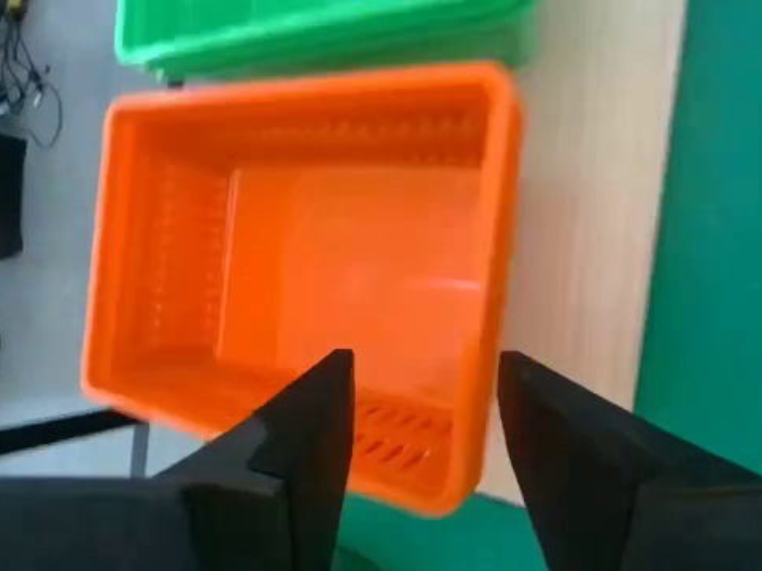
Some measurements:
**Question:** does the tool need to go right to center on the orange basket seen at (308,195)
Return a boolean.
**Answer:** false

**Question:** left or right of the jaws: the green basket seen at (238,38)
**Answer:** left

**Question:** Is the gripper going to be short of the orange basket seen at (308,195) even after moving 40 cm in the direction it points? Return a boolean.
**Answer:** false

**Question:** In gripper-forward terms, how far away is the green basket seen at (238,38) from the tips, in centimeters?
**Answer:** 10 cm

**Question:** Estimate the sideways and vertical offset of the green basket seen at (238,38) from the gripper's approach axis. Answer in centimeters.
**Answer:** 6 cm left / 8 cm up

